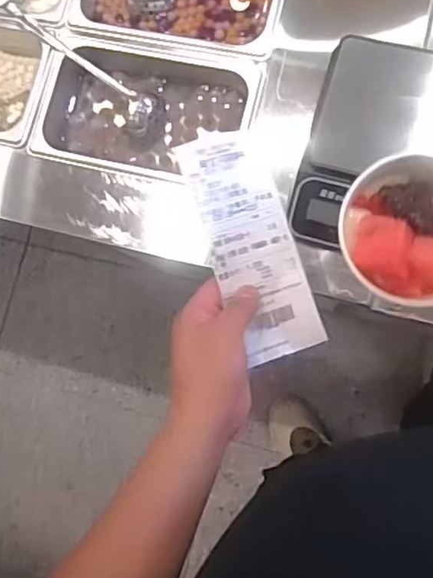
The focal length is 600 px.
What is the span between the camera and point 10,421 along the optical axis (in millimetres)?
1458

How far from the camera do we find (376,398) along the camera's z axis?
1.410m

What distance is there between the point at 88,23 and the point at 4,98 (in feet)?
0.497

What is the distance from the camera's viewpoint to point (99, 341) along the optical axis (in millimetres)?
1481

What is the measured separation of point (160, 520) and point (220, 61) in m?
0.497

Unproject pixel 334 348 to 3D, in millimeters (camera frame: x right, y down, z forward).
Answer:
(268, 132, 1402)

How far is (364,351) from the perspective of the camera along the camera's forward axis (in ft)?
4.580

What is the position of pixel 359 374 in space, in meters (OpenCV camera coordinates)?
(0.325, 0.192, 1.404)

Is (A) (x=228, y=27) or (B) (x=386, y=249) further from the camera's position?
(A) (x=228, y=27)

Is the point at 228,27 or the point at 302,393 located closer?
the point at 228,27

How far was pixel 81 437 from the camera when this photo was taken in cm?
144.6

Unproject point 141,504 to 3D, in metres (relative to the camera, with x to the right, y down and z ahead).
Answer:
(-0.051, 0.144, 0.420)

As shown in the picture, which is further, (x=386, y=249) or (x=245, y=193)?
(x=245, y=193)

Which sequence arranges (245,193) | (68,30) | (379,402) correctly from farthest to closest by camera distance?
(379,402) → (68,30) → (245,193)

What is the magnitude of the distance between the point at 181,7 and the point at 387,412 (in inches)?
40.51

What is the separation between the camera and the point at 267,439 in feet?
4.627

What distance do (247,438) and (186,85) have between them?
35.57 inches

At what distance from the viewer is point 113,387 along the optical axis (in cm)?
147.3

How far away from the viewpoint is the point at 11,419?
1.459 m

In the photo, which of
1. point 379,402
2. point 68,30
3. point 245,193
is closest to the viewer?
point 245,193

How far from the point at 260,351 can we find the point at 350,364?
0.935 m

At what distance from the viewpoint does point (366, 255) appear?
0.455 meters

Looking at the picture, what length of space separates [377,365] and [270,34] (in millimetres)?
917
